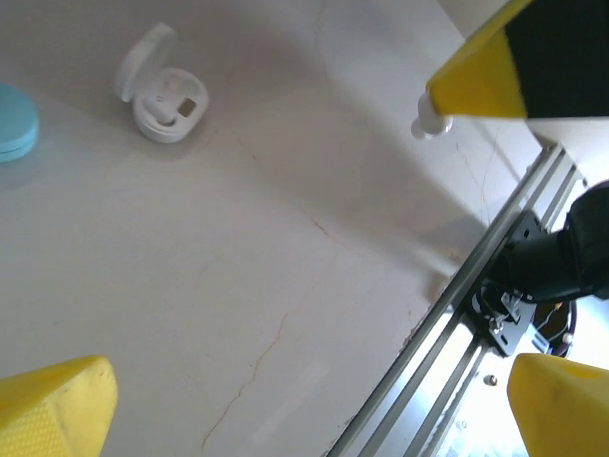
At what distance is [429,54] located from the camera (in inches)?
19.78

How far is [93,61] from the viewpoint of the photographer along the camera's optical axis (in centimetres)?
26.6

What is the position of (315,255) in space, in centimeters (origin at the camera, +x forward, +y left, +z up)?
(30.4, -0.9, -2.1)

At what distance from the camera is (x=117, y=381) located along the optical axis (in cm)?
21.0

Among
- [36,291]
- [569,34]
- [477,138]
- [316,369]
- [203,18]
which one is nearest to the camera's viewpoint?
[569,34]

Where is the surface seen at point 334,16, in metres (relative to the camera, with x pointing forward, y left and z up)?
(0.426, -0.033, 0.231)

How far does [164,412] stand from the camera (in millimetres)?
216

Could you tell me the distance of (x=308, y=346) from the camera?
275 mm

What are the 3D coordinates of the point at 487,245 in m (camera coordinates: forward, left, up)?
(0.420, -0.197, -0.018)

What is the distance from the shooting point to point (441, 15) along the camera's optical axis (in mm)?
560

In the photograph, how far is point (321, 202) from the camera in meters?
0.33

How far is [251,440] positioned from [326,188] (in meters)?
0.20

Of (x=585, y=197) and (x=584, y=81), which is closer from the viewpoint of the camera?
(x=584, y=81)

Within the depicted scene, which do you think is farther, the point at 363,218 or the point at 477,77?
the point at 363,218

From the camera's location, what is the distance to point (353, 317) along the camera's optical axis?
30.3 cm

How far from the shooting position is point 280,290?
279 mm

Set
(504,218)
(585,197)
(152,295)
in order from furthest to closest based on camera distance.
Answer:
1. (504,218)
2. (585,197)
3. (152,295)

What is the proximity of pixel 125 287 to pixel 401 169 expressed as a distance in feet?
0.91

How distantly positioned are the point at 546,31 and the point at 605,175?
605 mm

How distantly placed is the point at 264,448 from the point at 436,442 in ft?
0.48

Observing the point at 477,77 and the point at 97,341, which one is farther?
the point at 97,341

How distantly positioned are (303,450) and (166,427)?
0.09m

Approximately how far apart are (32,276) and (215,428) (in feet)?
0.43
